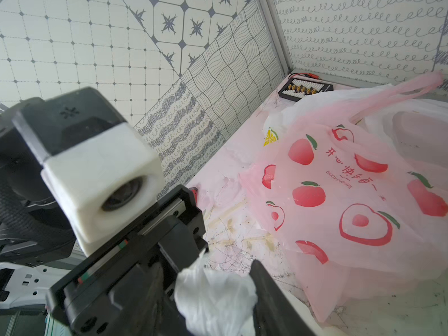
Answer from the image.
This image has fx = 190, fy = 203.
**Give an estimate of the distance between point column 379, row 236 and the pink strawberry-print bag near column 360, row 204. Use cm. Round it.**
5 centimeters

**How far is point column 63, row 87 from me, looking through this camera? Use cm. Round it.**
42 centimeters

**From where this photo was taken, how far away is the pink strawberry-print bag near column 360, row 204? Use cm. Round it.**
33 centimeters

